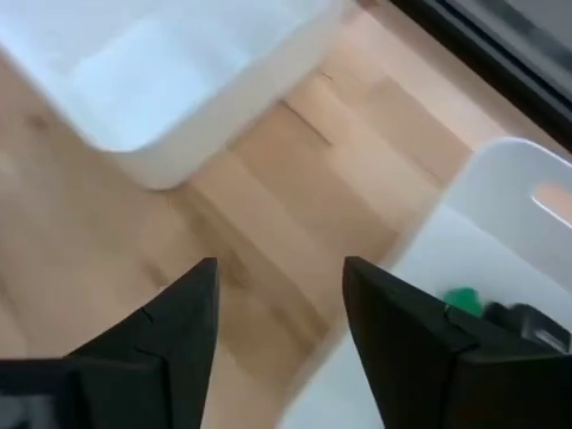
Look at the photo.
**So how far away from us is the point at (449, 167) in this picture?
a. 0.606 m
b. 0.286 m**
b

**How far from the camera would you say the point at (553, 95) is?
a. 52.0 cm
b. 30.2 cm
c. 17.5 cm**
b

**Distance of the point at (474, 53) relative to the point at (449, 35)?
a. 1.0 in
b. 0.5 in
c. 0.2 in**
a

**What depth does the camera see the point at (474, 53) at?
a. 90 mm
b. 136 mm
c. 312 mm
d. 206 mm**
c

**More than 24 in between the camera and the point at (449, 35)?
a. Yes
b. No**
b

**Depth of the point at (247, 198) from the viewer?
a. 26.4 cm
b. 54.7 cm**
a

